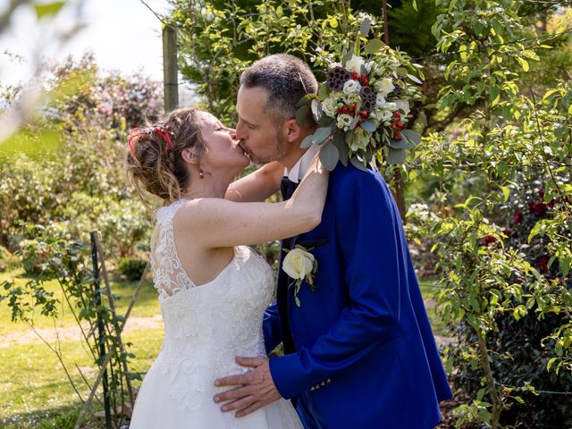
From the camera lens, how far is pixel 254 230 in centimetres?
219

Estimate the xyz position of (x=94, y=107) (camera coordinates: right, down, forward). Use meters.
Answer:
(-4.44, -2.48, 17.03)

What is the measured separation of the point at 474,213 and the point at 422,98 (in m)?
0.87

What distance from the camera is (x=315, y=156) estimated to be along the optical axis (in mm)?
2309

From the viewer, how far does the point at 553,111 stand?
2982mm

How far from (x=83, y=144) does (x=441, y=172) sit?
11055 millimetres

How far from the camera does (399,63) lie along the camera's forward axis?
7.42 ft

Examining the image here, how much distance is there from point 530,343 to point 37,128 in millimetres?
3910

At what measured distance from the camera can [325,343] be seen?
2168mm

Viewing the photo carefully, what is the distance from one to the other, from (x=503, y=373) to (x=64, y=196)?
10.6 meters

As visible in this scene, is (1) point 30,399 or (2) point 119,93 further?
(2) point 119,93

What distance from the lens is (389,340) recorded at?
2.24m

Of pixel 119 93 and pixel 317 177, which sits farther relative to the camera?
pixel 119 93

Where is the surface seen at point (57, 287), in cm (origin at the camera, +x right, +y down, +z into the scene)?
(-335, 107, 1077)

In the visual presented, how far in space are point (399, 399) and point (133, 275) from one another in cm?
984

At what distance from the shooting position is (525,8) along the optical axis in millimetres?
4598

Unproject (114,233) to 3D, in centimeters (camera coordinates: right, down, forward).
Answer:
(-289, 32, 1242)

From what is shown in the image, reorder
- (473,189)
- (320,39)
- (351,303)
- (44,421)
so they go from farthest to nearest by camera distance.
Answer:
(473,189) > (44,421) > (320,39) > (351,303)

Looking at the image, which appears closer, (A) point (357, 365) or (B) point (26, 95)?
(B) point (26, 95)

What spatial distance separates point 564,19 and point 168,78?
217 cm

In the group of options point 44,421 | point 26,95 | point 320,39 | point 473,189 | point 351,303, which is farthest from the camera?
point 473,189

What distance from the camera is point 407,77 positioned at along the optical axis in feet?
7.52

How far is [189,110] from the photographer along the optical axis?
8.51ft
